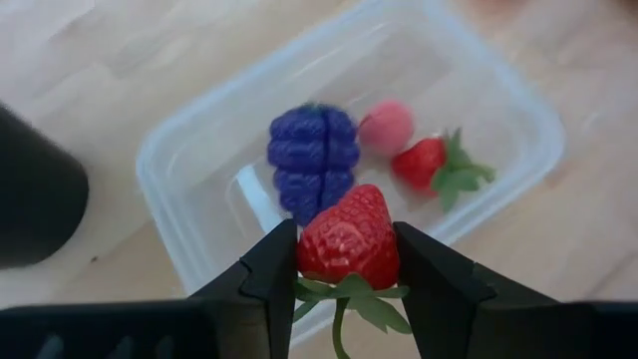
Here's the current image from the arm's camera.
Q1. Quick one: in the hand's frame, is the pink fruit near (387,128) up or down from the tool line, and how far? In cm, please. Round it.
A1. up by 2 centimetres

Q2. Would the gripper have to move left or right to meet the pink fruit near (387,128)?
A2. right

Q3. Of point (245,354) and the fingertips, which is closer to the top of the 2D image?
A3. the fingertips

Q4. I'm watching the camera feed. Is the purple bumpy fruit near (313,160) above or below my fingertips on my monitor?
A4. above

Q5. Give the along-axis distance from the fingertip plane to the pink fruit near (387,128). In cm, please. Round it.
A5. 8 centimetres

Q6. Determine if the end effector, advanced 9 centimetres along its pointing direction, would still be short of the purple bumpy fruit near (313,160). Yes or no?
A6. no

